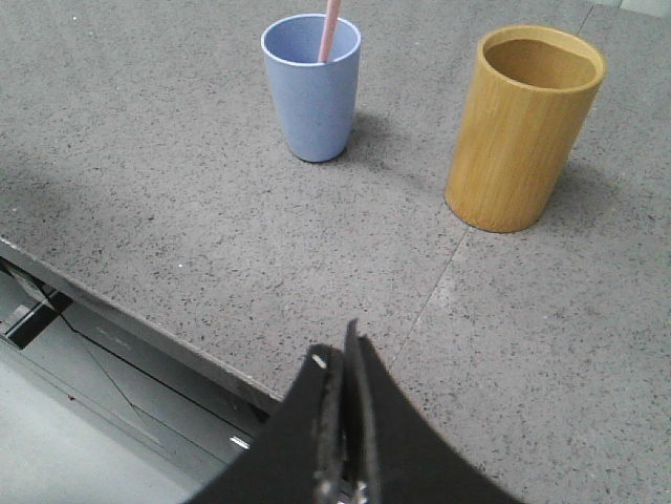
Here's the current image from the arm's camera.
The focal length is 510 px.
What is the depth value of the spot at pixel (395,282)?
A) 0.38 meters
B) 0.20 meters
A)
Which is farther away in this picture, the spot at pixel (414,69) or the spot at pixel (628,282)?
A) the spot at pixel (414,69)
B) the spot at pixel (628,282)
A)
How far does the camera sit from the spot at pixel (230,177)?
A) 0.46 meters
B) 2.21 meters
C) 1.01 meters
A)
I'd like to know the distance between the spot at pixel (55,100) and the spot at pixel (628,282).
A) 2.32 meters
B) 0.27 meters
C) 1.14 meters
D) 0.56 meters
D)
Is the spot at pixel (499,301) or the spot at pixel (55,100) the nearer one?
A) the spot at pixel (499,301)
B) the spot at pixel (55,100)
A)
Along the viewing direction, how far away is the spot at pixel (297,264)?
A) 0.40 meters
B) 0.26 meters
A)
How far off is the spot at pixel (499,301) from the spot at pixel (395,282)?
A) 0.07 meters
B) 0.25 meters
C) 0.14 meters
A)
